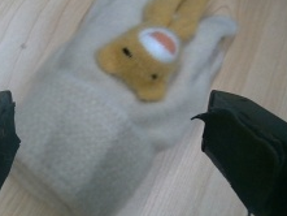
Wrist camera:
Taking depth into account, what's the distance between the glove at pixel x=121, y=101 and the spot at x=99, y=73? It's about 1.8 centimeters.
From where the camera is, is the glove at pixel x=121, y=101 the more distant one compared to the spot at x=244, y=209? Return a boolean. false
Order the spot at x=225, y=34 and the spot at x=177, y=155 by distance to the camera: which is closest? It looks like the spot at x=177, y=155 is nearer.
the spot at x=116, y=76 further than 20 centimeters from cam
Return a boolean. false
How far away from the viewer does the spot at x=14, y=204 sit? I'd say 14.5 centimeters.
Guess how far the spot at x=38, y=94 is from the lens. It's roughly 13.8 centimeters from the lens.
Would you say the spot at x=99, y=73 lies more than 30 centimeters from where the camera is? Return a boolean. false
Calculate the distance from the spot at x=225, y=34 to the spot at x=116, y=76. Best guess: 12.5 centimeters.
